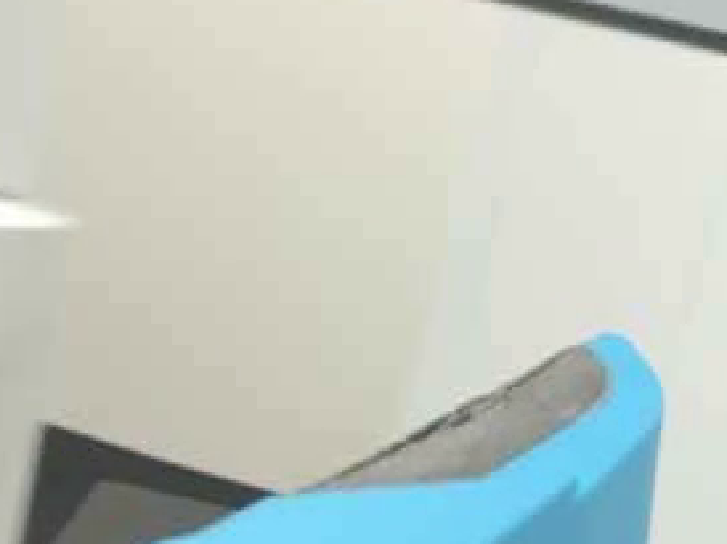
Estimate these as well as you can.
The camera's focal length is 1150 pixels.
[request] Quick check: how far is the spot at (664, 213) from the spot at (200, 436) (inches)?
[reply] ~28.9 in
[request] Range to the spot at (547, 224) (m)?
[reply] Estimated at 0.386 m.
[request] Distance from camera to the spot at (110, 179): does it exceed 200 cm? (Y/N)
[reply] N
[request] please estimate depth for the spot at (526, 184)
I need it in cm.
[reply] That's 40.4 cm.
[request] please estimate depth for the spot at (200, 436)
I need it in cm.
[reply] 100.7 cm from the camera.
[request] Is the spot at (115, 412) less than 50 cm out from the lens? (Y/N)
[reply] N
